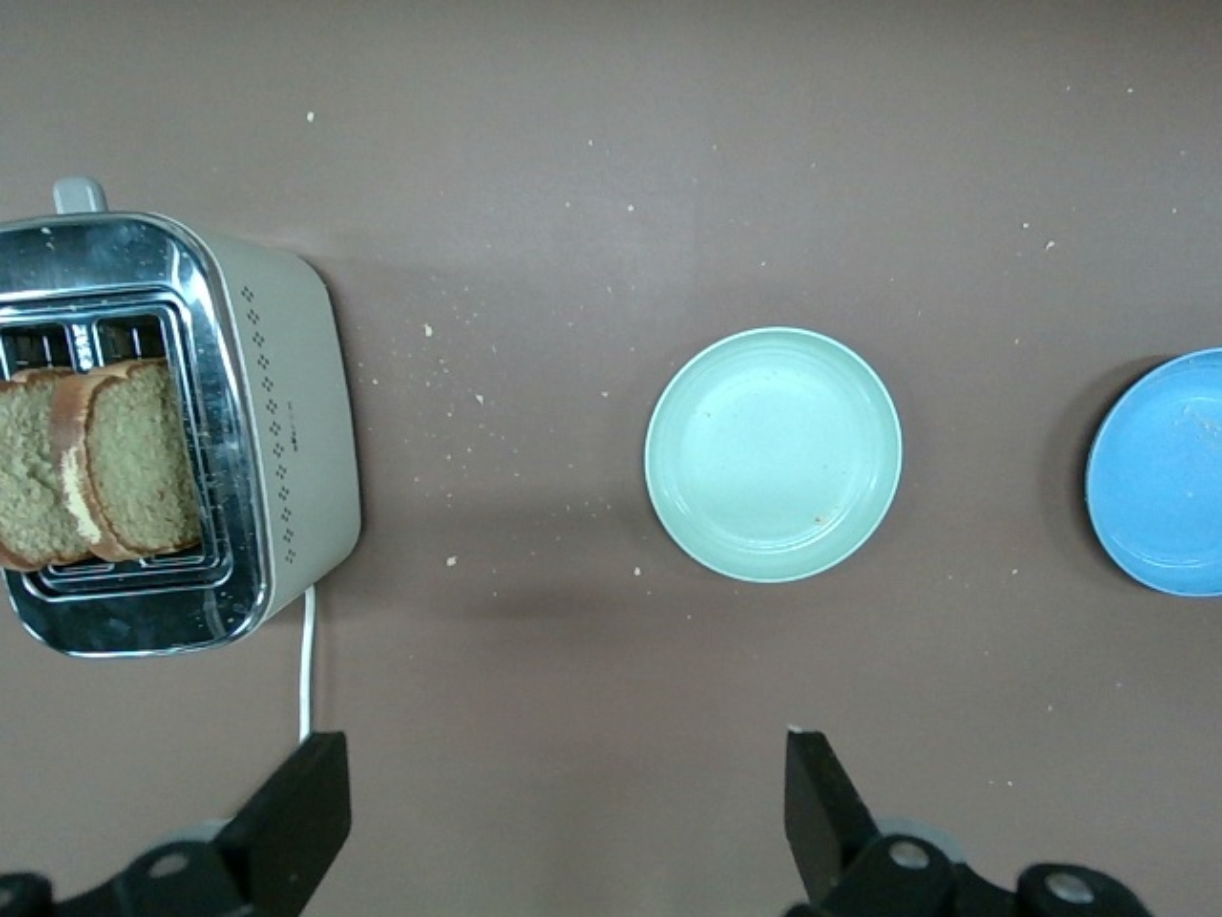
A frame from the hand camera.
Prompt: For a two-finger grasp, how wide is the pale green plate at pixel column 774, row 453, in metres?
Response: 0.198 m.

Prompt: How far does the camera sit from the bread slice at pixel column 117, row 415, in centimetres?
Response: 37.9 cm.

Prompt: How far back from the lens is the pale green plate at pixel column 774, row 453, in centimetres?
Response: 58.6 cm.

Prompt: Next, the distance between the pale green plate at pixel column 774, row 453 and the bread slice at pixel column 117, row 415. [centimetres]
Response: 43.5 cm.

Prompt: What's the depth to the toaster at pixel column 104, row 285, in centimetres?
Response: 39.0 cm.

